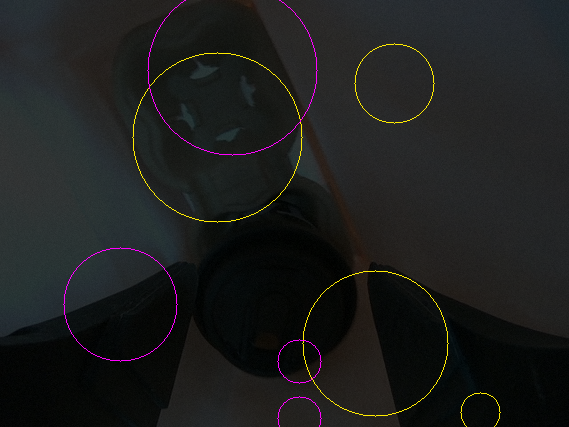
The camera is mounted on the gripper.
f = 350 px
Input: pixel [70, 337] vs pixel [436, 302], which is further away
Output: pixel [436, 302]
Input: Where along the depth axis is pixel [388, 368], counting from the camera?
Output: 12.4 cm
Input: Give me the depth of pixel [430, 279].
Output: 21.6 cm
